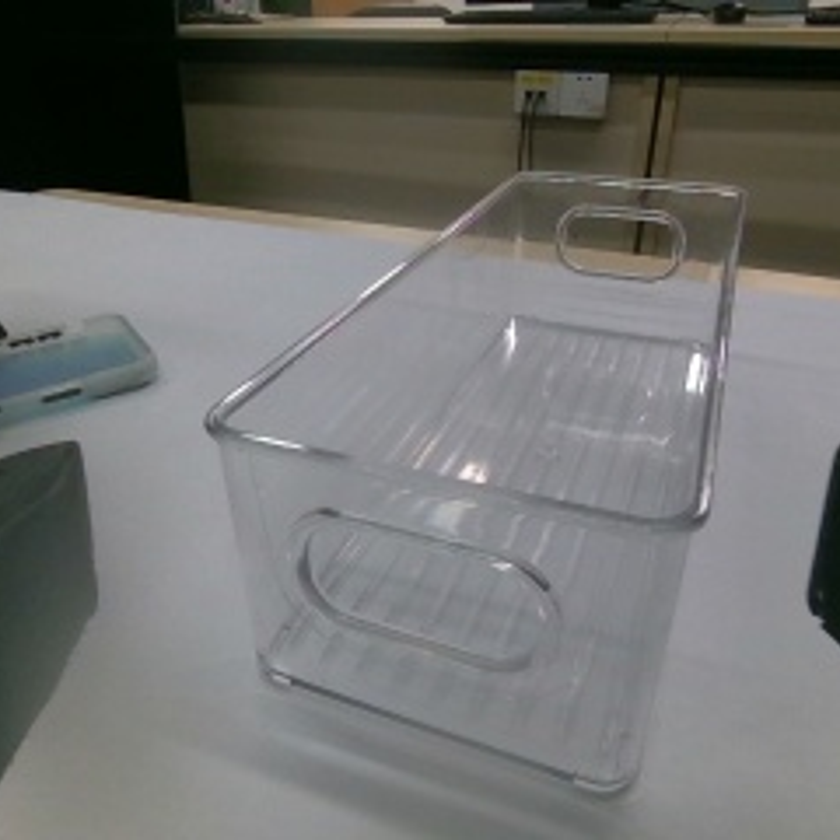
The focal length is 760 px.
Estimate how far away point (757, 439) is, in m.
0.287
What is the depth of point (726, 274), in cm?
22.8
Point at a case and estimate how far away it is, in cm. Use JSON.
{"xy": [467, 442], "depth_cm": 28.6}
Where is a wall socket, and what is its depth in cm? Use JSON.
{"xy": [575, 92], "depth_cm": 140.9}
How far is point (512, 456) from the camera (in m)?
0.278
